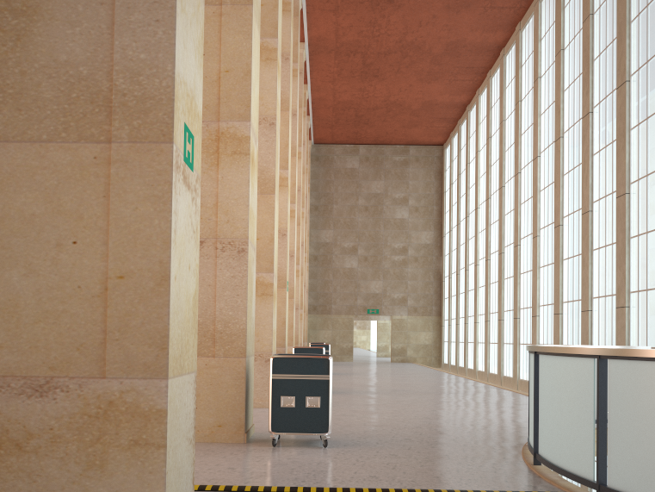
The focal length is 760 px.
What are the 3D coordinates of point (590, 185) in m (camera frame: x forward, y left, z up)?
(27.27, -9.26, 2.09)

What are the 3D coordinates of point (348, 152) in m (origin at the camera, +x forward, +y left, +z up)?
(61.72, -1.63, 7.43)

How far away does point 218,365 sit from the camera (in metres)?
13.0

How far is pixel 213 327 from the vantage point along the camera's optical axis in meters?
13.2

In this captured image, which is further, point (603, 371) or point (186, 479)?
point (603, 371)

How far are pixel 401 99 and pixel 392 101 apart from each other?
644 millimetres

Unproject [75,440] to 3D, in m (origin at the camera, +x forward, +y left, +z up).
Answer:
(6.45, 2.19, -1.68)

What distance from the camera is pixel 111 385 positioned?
21.3 feet

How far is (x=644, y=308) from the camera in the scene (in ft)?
73.8

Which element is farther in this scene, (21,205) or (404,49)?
(404,49)

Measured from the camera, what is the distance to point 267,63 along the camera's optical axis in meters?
20.5

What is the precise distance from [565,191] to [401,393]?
433 inches

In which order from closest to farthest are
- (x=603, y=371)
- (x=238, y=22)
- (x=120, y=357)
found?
1. (x=120, y=357)
2. (x=603, y=371)
3. (x=238, y=22)

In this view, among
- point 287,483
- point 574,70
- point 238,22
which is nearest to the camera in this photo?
point 287,483

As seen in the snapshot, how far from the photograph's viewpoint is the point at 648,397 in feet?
25.9

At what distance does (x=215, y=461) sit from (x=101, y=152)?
5.74 m

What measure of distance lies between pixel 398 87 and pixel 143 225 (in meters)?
42.9

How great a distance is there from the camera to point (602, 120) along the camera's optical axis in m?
26.7

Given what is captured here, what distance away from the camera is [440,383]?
3228 cm

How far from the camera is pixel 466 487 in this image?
9.33 meters

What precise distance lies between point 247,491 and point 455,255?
47.8 meters

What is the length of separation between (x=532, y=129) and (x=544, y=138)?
7.30 ft

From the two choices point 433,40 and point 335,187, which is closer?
point 433,40
